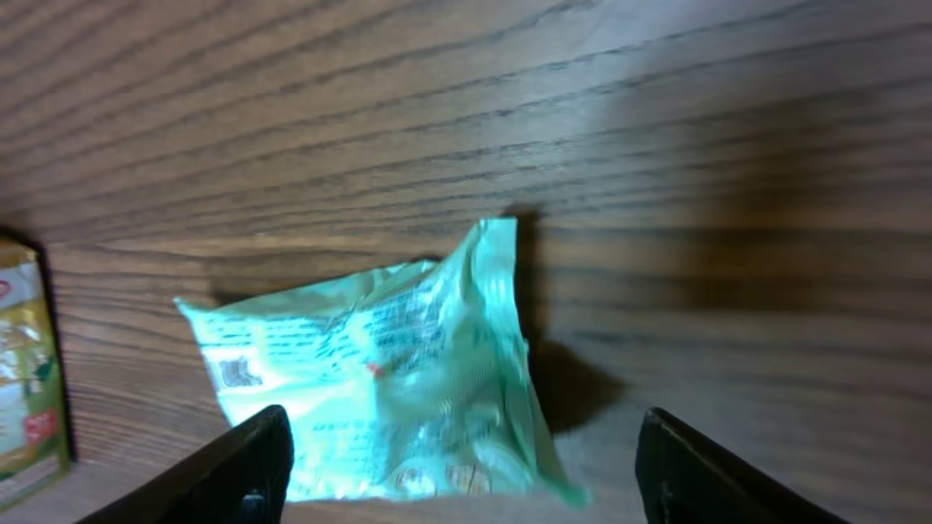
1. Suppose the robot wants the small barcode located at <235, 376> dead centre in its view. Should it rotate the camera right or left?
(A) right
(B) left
B
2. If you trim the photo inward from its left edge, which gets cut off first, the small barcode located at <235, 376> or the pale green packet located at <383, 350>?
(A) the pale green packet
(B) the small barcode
B
